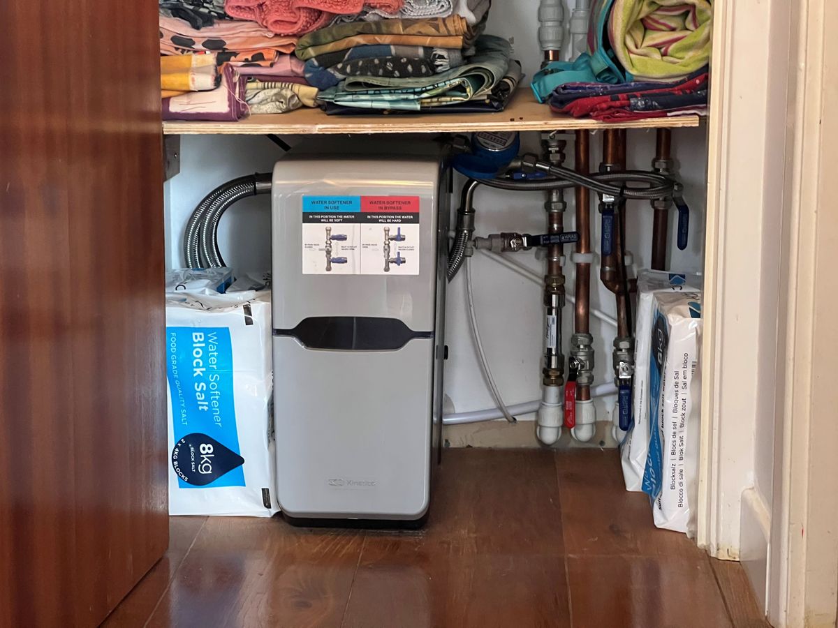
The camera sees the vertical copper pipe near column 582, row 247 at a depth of 2.30 m.
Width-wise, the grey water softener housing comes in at 0.22 m.
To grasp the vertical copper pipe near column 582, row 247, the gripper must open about 0.02 m.
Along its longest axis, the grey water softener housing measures 0.50 m.
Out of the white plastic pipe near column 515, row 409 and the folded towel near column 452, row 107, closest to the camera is the folded towel.
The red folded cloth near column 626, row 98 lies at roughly 1.95 m from the camera.
